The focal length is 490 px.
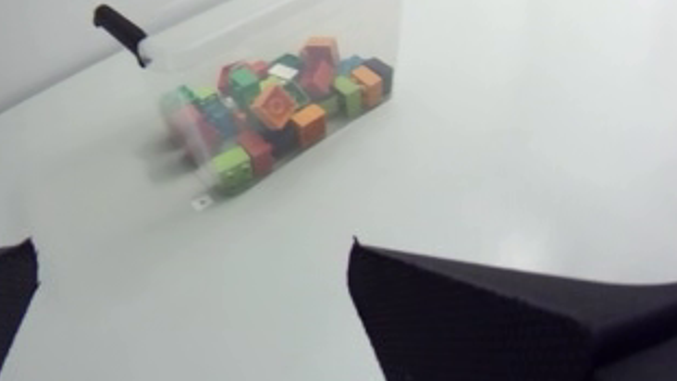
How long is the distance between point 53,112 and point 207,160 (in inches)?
13.15

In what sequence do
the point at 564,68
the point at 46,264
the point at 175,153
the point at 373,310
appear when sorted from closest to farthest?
the point at 373,310
the point at 46,264
the point at 175,153
the point at 564,68

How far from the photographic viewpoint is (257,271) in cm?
40.0

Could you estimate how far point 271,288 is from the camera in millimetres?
389

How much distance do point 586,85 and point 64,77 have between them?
73.6 cm

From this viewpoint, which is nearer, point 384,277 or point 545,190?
point 384,277

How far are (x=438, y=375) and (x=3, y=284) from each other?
79 millimetres

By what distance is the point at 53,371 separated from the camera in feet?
1.085

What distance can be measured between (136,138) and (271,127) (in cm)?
19.8

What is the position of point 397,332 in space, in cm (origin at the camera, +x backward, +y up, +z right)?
(-9.2, -2.7, 1.2)

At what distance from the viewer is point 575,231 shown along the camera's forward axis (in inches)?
15.87

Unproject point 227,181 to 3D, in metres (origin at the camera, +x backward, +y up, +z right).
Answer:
(-0.440, 0.008, -0.100)

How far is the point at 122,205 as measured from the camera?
45.7cm

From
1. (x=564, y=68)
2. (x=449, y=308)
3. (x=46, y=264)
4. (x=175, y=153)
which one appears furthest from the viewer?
(x=564, y=68)

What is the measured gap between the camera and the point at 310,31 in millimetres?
393

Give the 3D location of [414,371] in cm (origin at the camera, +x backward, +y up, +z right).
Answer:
(-8.6, -3.3, 1.5)

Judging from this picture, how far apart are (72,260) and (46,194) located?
0.373 feet

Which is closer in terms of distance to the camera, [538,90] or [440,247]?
[440,247]

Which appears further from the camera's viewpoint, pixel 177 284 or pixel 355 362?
pixel 177 284

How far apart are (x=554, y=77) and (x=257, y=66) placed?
0.374 m

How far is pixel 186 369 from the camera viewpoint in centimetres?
34.0

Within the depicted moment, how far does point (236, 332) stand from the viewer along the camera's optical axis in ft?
1.187

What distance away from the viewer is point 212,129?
38.8 centimetres
